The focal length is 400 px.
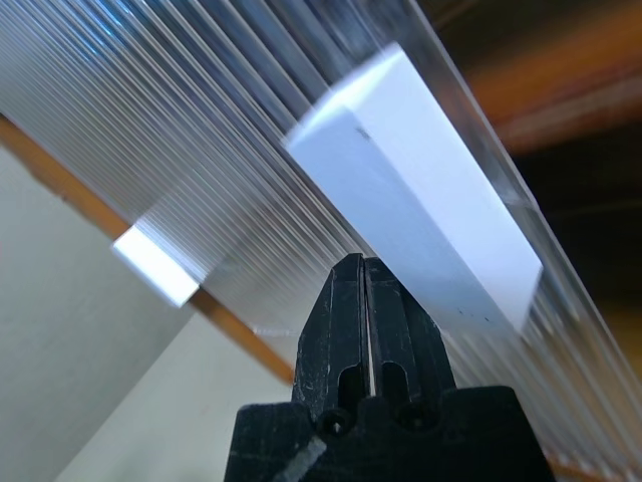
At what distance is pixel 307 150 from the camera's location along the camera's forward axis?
68mm

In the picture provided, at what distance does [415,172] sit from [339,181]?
14mm

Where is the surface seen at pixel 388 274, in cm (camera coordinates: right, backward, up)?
(1.6, -9.0, -0.8)

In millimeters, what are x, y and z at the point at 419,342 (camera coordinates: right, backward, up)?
(19, -73, -19)

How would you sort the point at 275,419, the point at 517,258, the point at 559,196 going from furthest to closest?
the point at 559,196 > the point at 517,258 > the point at 275,419

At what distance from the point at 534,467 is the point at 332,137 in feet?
0.20

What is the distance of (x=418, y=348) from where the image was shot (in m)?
0.07

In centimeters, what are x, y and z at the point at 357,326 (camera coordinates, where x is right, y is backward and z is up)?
(0.8, -7.6, -1.7)

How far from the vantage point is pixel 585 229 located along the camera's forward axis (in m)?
0.12

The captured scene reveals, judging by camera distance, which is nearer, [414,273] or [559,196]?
[414,273]

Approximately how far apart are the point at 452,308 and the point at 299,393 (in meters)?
0.03

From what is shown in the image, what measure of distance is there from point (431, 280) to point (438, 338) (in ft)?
0.04

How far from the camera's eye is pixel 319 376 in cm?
6.8

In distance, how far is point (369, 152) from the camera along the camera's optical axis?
6.9 cm

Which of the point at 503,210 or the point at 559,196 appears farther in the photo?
the point at 559,196

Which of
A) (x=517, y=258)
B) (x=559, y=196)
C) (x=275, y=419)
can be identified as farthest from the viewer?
(x=559, y=196)

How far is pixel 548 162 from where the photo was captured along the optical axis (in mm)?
108

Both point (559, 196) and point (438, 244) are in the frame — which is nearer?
point (438, 244)

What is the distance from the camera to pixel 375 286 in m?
0.09

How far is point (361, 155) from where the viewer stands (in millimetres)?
70

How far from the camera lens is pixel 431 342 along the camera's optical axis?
73mm

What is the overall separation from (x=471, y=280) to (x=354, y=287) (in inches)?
1.03
